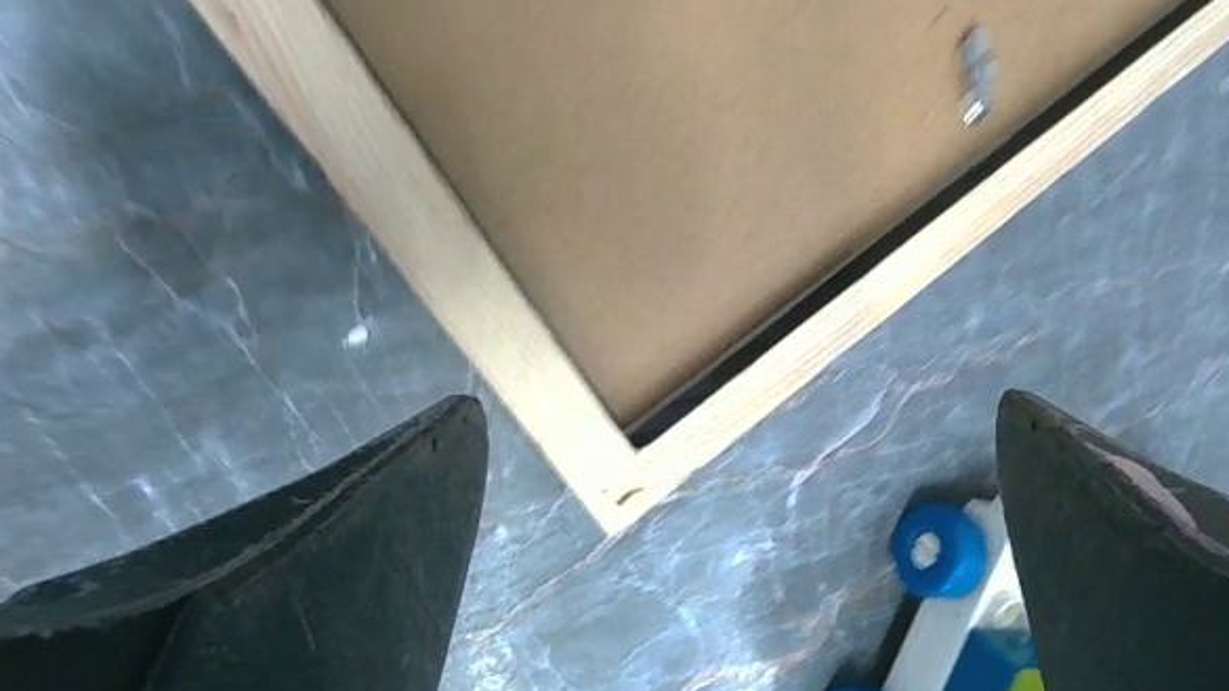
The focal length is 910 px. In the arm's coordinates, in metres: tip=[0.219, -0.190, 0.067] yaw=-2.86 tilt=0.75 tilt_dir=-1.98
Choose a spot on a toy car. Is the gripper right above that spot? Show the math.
Toy car: pixel (956, 679)
Where the gripper would land: (609, 319)
Offset right in the image ≈ 0.095 m
Offset up in the image ≈ -0.125 m
Image right, in the arm's axes = (cos(yaw), sin(yaw)) = (cos(-2.86), sin(-2.86)) = (-0.961, -0.278)
Image up, in the arm's axes = (-sin(yaw), cos(yaw)) = (0.278, -0.961)
Move = offset right × image right + offset up × image up = 0.095 × (-0.961, -0.278) + (-0.125) × (0.278, -0.961) = (-0.126, 0.094) m
Target = tip + move = (0.219, -0.190) + (-0.126, 0.094) = (0.093, -0.096) m
Length of the move = √((-0.126)² + 0.094²) = 0.157 m
Lined up (within 0.02 m)? 0.157 ≥ 0.02, so no
